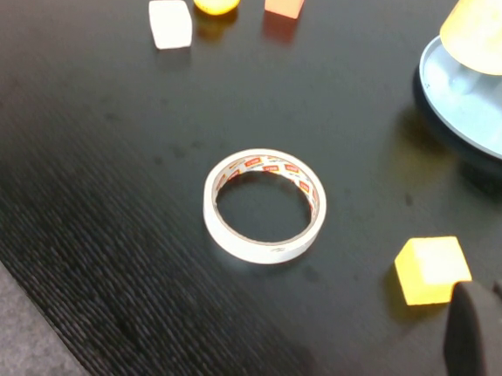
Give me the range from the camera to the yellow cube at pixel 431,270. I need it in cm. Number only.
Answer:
34.3
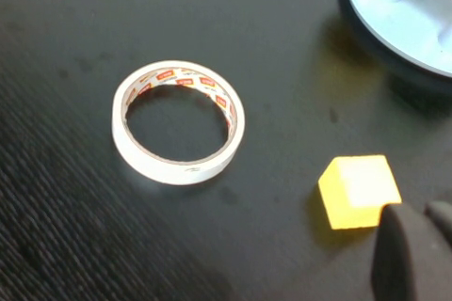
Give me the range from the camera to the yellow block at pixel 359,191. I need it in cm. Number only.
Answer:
34.3
